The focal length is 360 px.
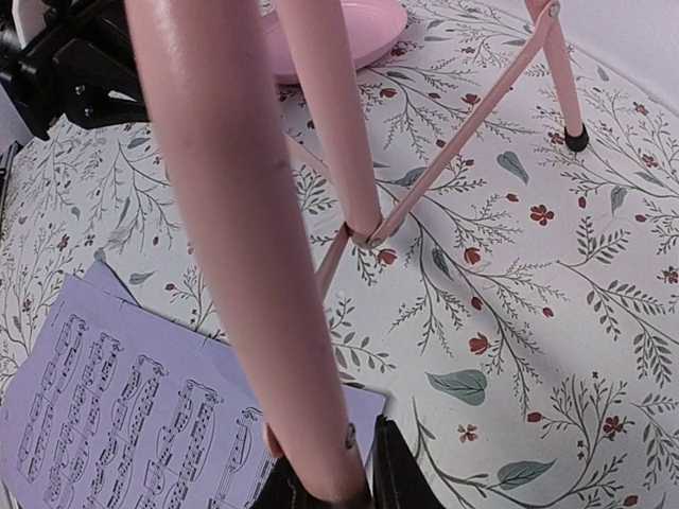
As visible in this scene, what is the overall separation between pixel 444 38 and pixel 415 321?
31.2cm

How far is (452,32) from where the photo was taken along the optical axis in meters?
0.342

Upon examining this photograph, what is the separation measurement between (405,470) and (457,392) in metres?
0.123

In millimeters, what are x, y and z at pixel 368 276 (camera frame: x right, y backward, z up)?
(17, -219, -14)

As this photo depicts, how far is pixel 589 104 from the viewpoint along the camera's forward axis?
0.258 m

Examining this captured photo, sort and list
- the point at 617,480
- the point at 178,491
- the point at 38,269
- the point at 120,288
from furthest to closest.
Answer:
the point at 38,269, the point at 120,288, the point at 178,491, the point at 617,480

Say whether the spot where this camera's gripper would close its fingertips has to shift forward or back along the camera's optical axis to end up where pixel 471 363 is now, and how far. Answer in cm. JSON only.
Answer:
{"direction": "forward", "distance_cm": 8.9}

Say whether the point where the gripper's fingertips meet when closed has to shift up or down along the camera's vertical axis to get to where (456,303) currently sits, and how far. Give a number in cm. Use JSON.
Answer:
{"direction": "up", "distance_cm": 2.3}

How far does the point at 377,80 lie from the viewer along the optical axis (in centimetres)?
31.4

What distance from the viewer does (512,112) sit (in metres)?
0.265

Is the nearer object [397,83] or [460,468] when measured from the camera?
[460,468]

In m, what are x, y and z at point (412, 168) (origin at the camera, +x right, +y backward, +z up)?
(0.052, -0.254, 0.061)

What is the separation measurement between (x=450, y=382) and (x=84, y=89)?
0.266 metres

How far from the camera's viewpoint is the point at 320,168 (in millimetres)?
268

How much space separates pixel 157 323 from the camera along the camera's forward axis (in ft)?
0.742

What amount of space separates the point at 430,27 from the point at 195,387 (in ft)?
1.388

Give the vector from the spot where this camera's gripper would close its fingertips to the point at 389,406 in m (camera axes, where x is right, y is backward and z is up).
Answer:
(0.025, -0.087, -0.030)

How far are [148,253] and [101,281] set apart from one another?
2.01 inches

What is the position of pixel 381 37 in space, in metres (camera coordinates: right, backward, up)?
(0.043, -0.337, 0.228)

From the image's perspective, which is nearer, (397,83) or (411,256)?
(411,256)

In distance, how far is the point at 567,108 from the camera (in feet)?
0.629

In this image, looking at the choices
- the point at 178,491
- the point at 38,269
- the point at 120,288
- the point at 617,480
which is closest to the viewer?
the point at 617,480

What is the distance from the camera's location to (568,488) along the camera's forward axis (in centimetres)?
13.7

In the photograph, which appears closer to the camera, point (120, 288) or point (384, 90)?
point (120, 288)

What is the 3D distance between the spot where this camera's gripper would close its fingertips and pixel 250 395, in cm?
11.7

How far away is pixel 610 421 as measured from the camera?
14.7cm

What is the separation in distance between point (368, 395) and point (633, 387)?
0.158 metres
